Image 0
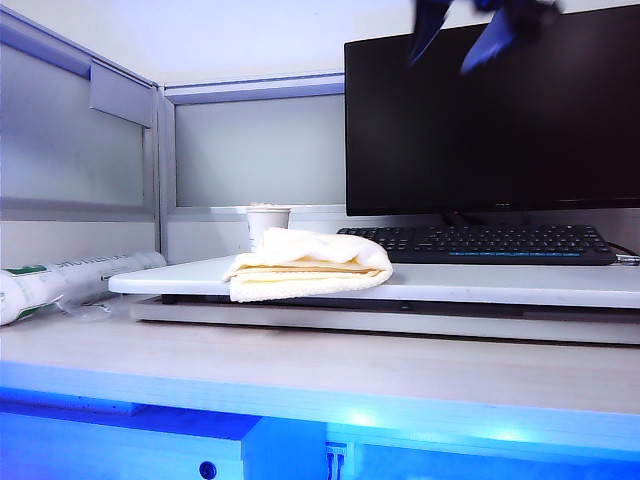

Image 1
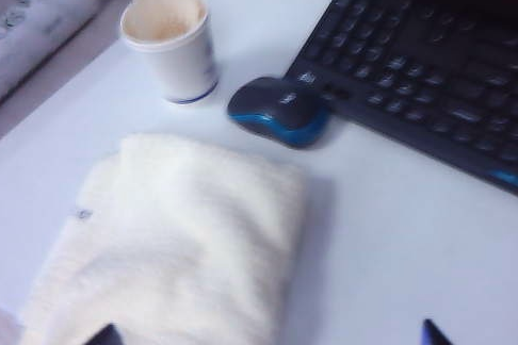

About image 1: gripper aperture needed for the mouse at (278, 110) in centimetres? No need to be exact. 5
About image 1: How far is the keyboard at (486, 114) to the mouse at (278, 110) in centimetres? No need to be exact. 17
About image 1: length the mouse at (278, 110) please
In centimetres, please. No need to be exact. 9
